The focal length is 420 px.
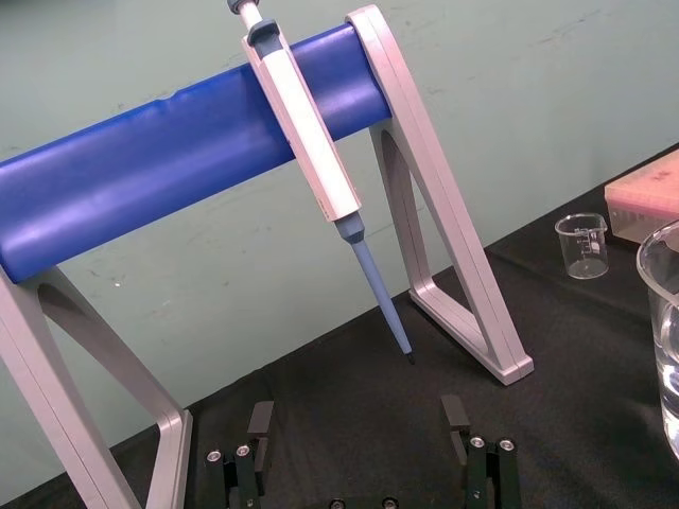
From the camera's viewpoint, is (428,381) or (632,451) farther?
(428,381)

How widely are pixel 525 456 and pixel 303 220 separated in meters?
0.505

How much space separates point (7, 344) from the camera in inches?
9.57

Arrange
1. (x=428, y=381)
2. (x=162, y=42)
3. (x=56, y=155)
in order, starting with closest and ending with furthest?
(x=56, y=155) < (x=428, y=381) < (x=162, y=42)

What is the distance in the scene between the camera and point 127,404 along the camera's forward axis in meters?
0.678

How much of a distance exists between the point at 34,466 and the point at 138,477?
50.1 centimetres

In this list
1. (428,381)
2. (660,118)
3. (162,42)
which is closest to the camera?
(428,381)

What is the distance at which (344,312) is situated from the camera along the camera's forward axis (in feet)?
2.436

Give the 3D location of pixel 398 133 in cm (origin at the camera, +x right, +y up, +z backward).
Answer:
(3.6, 8.0, -27.7)

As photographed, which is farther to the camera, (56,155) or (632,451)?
(56,155)

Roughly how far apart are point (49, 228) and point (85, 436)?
0.419ft

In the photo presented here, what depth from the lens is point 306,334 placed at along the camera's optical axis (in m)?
0.735

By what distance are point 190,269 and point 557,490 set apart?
22.33 inches

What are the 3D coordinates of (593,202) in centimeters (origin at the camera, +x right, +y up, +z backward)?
(26.2, 5.5, -43.8)

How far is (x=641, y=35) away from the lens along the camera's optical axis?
0.766 m

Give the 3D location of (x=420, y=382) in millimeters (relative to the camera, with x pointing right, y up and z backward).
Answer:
(59, -97, -321)

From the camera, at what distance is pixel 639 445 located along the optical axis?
0.214 m

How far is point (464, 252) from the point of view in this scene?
0.270 m

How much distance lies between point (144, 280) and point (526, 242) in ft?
1.745

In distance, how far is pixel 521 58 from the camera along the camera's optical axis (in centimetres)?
72.0

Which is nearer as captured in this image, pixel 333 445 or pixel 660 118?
pixel 333 445

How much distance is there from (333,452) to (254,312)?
43.4 centimetres

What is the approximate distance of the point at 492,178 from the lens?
77.0 centimetres
